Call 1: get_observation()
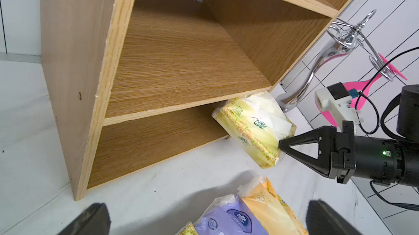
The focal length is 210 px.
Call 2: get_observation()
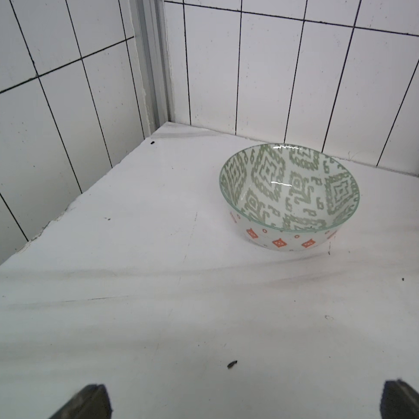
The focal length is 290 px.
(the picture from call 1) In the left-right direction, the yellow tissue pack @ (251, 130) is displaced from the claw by 80 millimetres to the right.
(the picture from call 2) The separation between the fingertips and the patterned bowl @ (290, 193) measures 218 millimetres.
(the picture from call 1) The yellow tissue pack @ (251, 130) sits 338 millimetres from the camera.
